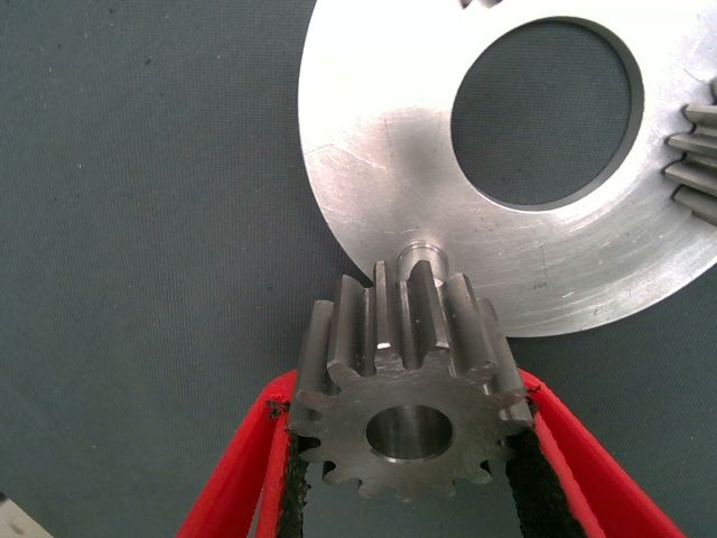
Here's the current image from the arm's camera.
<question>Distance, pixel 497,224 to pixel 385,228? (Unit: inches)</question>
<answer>1.3in.</answer>
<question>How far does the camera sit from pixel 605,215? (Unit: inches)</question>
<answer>4.9in.</answer>
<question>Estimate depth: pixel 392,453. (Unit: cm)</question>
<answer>8.0cm.</answer>
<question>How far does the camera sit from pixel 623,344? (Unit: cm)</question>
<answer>14.9cm.</answer>
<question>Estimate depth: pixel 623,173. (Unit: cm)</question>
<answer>11.9cm.</answer>
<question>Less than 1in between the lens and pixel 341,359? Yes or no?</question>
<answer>No.</answer>
